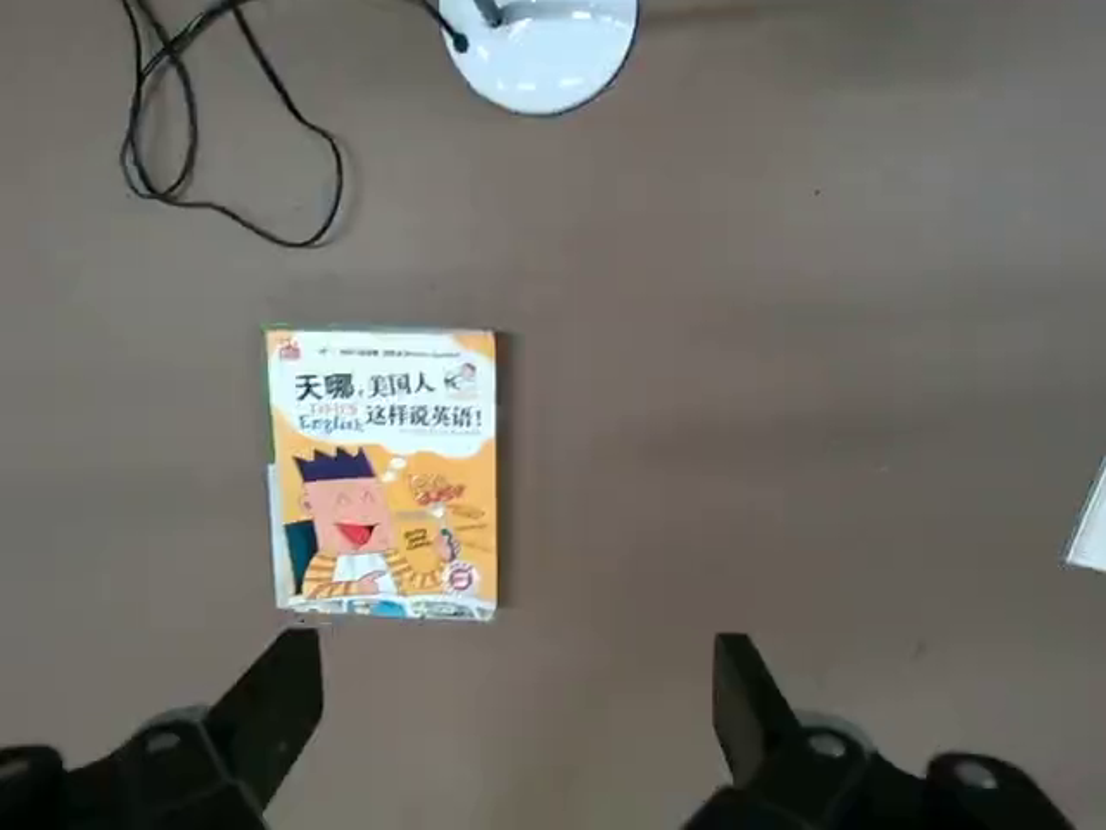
The orange-yellow book has a width of 7 inches.
The camera sees the orange-yellow book at a depth of 21 inches.
